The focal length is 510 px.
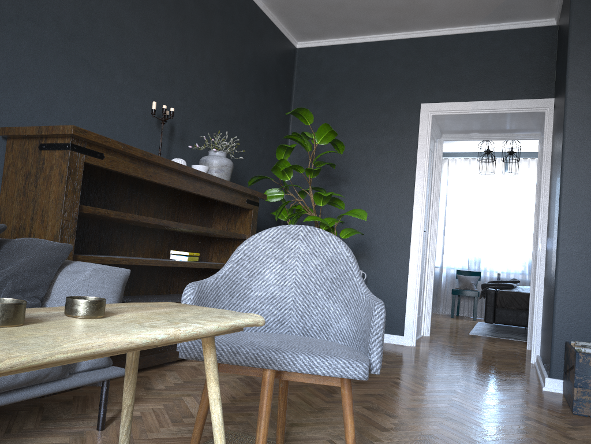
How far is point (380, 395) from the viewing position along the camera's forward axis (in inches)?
108

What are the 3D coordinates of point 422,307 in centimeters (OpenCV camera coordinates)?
(135, 83, 547)

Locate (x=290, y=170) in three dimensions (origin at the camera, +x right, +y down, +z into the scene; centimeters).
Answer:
(-4, -47, 405)

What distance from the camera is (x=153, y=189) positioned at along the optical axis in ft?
11.0

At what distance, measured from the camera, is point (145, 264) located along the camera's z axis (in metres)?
2.80

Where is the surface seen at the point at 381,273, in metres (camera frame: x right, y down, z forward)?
(0.83, 0.41, 4.90)

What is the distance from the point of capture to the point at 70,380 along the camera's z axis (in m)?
1.68

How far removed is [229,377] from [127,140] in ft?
5.15

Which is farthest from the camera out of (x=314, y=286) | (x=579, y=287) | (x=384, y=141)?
(x=384, y=141)

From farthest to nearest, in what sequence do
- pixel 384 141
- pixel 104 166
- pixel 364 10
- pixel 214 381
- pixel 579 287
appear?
pixel 384 141 > pixel 364 10 > pixel 579 287 > pixel 104 166 > pixel 214 381

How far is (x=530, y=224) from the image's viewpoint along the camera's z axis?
28.1ft

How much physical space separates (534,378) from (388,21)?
3.33 metres

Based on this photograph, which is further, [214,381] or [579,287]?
[579,287]

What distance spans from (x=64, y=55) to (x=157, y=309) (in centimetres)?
218

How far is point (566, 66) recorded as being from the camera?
3429mm

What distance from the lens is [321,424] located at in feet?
7.09

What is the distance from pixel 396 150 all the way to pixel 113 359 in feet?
10.9

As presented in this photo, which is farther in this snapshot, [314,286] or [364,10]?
[364,10]

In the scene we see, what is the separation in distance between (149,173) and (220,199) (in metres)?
0.73

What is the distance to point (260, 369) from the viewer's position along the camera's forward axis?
1.67 meters

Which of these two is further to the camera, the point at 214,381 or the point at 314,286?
the point at 314,286

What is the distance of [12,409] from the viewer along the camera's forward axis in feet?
6.59

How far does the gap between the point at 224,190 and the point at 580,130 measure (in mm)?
2370
